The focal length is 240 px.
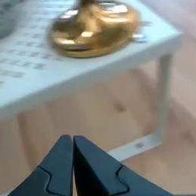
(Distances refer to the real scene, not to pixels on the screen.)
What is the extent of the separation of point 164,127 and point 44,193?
0.24 meters

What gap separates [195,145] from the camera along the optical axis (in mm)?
270

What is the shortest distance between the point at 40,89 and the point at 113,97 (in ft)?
0.60

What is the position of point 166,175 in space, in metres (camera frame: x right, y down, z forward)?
(0.066, 0.076, 0.251)

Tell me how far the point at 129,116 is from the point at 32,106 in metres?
0.17

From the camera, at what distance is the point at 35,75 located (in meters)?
0.16

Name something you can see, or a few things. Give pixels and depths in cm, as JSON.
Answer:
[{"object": "brass holder", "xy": [94, 28], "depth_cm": 16.5}]

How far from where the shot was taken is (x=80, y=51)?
0.532ft

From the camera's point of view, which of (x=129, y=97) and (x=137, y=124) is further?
(x=129, y=97)

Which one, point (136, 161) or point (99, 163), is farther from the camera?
point (136, 161)

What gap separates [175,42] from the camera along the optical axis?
168 mm

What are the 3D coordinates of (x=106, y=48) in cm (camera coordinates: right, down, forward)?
(0.5, -3.2, 16.3)

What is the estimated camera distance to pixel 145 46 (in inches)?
6.47

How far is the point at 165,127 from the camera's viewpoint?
288mm

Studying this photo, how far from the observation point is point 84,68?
0.16 m

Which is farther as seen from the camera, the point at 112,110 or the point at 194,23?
the point at 194,23

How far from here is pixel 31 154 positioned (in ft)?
0.91

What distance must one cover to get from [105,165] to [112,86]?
0.27m
